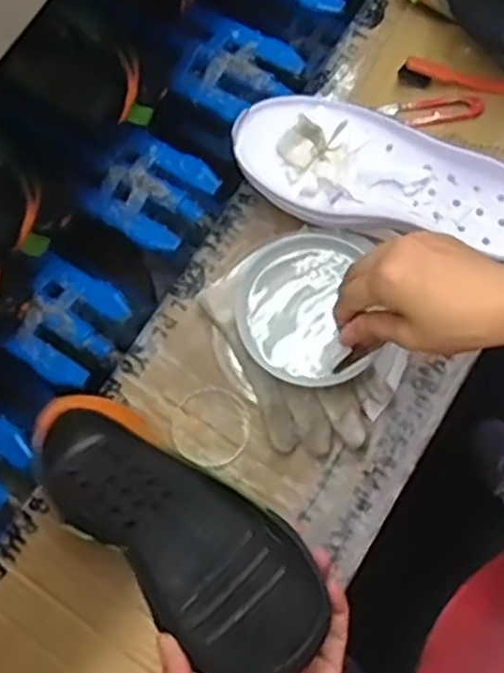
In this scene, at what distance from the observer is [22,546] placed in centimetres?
58.5

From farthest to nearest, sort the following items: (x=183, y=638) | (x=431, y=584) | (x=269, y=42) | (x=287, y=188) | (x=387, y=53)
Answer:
(x=431, y=584)
(x=269, y=42)
(x=387, y=53)
(x=287, y=188)
(x=183, y=638)

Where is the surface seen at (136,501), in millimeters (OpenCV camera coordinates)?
(-76, 108, 509)

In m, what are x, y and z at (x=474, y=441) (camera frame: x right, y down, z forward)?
(0.375, 0.175, 1.258)

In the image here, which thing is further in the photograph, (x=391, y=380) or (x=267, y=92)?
(x=267, y=92)

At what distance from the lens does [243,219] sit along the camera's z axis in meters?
0.62

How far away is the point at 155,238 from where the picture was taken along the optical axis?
667 mm

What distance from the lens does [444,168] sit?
1.847 ft

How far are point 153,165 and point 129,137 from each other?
33 mm

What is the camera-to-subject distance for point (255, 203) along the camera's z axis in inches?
24.57

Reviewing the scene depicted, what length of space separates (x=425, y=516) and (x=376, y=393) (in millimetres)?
746

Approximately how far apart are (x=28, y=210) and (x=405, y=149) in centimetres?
30.9

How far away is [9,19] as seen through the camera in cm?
32.6

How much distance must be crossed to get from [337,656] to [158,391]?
243 mm

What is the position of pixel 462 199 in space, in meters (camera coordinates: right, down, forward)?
(0.161, -0.105, 0.563)

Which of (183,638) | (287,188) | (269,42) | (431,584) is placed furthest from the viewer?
(431,584)

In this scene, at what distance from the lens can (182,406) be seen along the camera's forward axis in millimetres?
595

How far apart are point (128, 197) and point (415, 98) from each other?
0.27 meters

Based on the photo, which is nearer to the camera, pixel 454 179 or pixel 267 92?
pixel 454 179

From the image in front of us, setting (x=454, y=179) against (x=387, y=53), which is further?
(x=387, y=53)

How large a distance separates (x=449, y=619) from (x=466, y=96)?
504 millimetres

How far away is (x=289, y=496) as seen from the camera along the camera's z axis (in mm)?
576

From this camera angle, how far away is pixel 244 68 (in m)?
0.69
